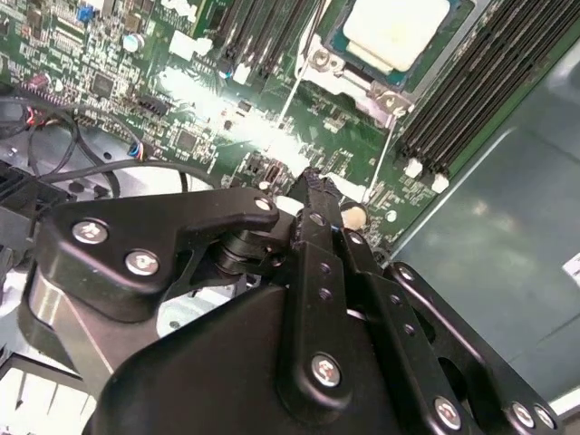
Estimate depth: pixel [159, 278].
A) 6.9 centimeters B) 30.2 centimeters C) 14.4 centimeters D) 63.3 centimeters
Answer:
A) 6.9 centimeters
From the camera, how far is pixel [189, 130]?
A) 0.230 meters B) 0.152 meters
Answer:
A) 0.230 meters
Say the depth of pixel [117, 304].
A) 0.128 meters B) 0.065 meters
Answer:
B) 0.065 meters
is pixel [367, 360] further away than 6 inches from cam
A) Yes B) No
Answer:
B) No
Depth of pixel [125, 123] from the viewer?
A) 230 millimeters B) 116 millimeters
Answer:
A) 230 millimeters
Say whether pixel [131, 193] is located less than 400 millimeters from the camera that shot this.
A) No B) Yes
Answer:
B) Yes
